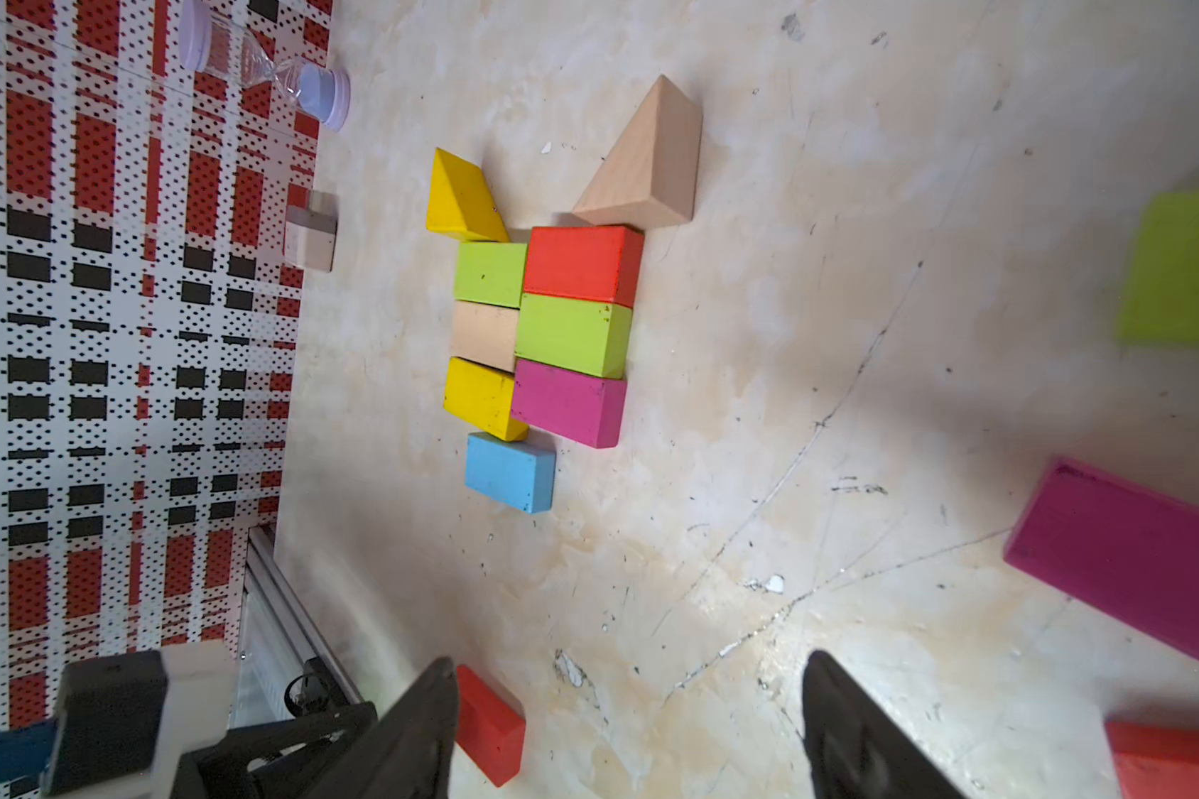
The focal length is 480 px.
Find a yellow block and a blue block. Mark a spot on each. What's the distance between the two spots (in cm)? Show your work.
Yellow block: at (481, 386), depth ≈ 25.9 cm
Blue block: at (509, 469), depth ≈ 24.5 cm
Gap across the image ≈ 4.5 cm
Depth gap = 25.9 − 24.5 = 1.4 cm
Distance = √(gap across the image² + depth gap²) = √(4.5² + 1.4²) = 4.7 cm
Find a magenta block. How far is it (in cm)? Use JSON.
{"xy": [1181, 572], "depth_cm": 10.3}
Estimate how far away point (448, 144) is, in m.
0.30
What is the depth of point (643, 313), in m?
0.21
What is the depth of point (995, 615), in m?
0.14
